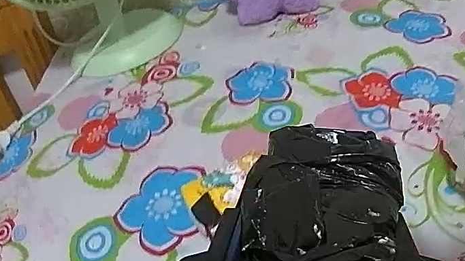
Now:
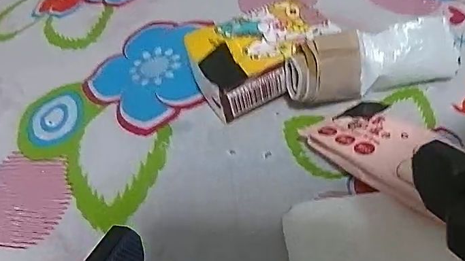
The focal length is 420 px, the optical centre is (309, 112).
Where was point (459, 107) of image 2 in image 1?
hidden
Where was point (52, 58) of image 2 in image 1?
[87, 194]
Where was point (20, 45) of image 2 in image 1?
[60, 180]
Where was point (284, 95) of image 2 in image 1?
hidden
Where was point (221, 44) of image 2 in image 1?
[205, 193]
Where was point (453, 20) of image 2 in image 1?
hidden
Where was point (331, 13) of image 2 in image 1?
hidden
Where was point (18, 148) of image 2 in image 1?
out of view
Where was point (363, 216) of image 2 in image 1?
out of view
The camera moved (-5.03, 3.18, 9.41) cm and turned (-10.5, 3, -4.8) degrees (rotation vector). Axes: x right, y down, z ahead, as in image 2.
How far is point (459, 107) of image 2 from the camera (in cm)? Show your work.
In image 1: hidden, so can't triangulate
Depth ≈ 21.1 cm
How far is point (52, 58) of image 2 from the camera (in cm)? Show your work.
In image 1: (87, 194)
Lens distortion: too large to triangulate
Depth ≈ 24.3 cm
